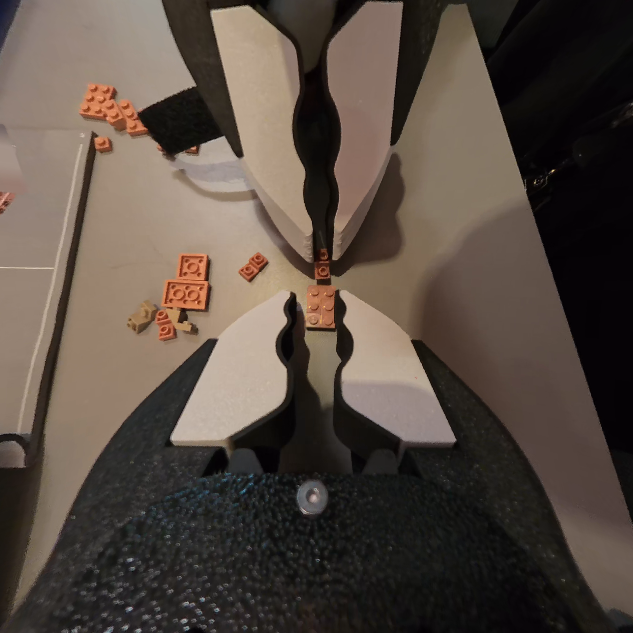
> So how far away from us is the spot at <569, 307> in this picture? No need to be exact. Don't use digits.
sixteen centimetres
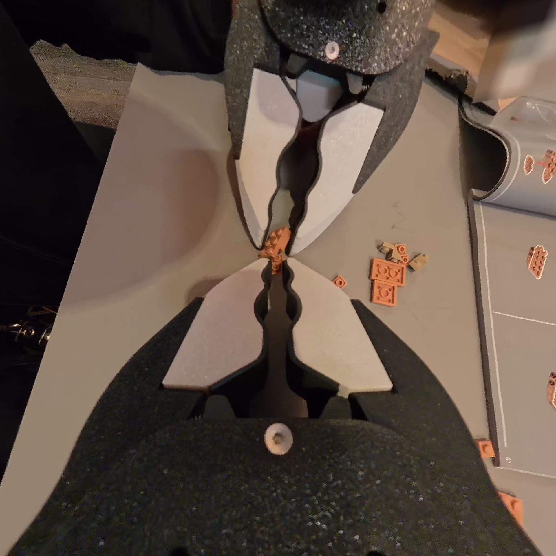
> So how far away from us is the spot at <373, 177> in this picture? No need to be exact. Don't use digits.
twenty centimetres
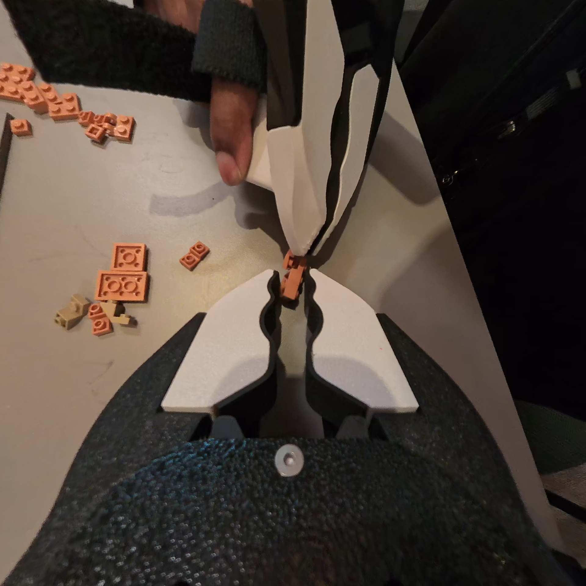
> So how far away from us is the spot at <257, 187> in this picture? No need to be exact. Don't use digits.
sixteen centimetres
